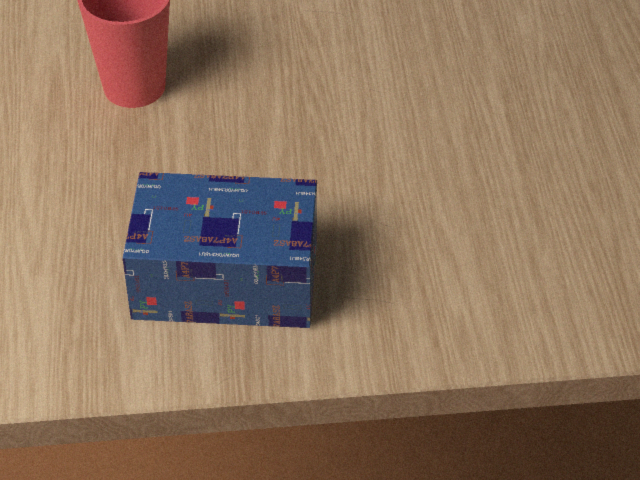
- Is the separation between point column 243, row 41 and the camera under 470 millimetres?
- no
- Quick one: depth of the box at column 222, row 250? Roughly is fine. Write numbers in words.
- nine hundred thirty-one millimetres
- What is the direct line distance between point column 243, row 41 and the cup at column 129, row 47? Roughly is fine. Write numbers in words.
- one hundred twenty-nine millimetres
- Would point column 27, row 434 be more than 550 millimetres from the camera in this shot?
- yes
